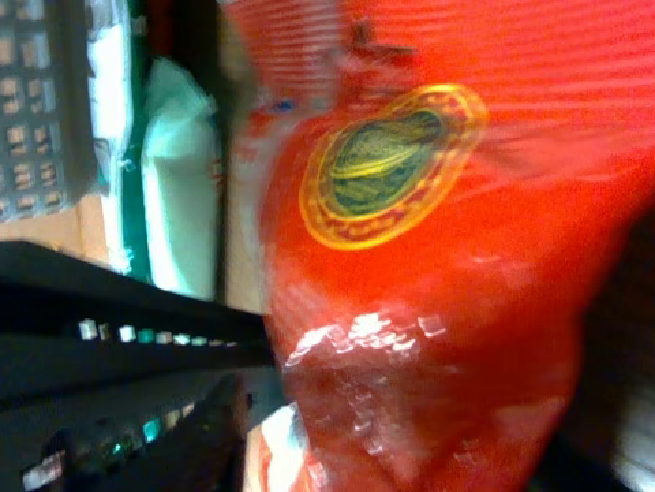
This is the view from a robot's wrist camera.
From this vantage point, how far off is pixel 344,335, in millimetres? 81 mm
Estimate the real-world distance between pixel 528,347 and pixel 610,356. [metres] 0.016 m
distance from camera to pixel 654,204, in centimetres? 6.0 cm
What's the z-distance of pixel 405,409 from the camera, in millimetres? 73 mm
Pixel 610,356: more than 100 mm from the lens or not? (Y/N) N
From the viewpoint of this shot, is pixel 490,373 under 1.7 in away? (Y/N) N
